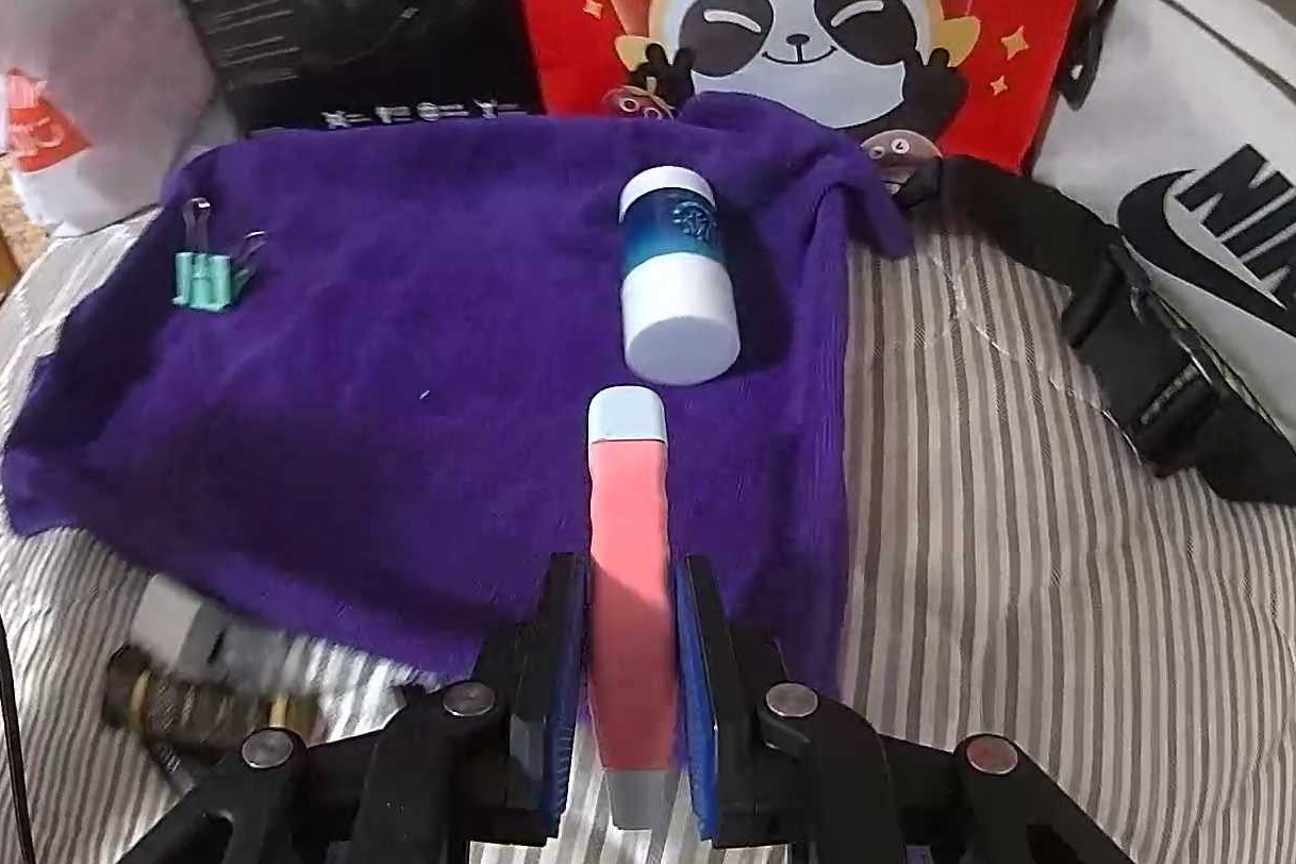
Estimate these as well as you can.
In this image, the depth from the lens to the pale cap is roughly 13.7 centimetres.
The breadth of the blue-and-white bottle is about 3.4 centimetres.
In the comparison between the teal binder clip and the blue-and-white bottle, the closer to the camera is the blue-and-white bottle.
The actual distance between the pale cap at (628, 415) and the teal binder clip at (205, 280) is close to 24.6 centimetres.
